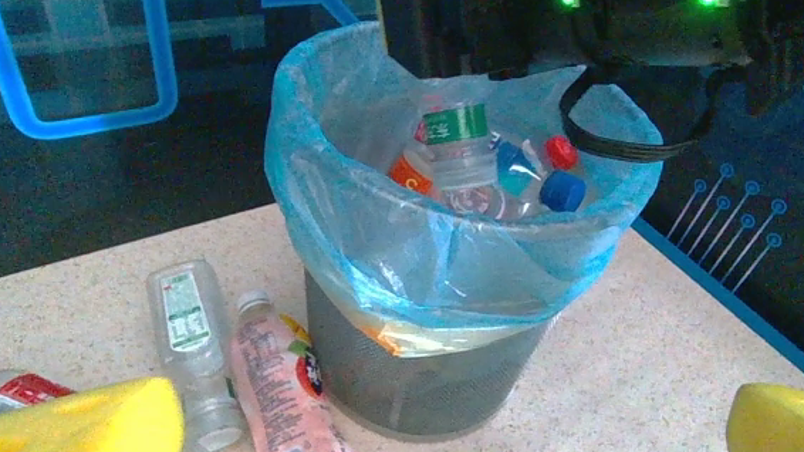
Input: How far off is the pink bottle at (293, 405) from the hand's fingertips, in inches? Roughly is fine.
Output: About 15 inches
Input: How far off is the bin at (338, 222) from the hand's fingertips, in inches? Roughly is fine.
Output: About 9 inches
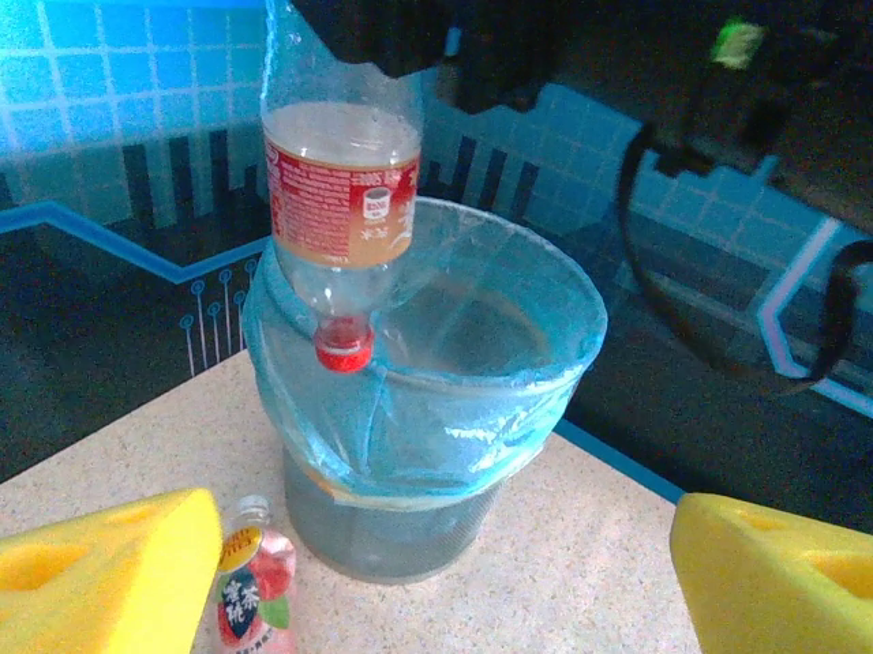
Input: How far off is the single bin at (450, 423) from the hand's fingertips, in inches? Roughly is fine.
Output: About 9 inches
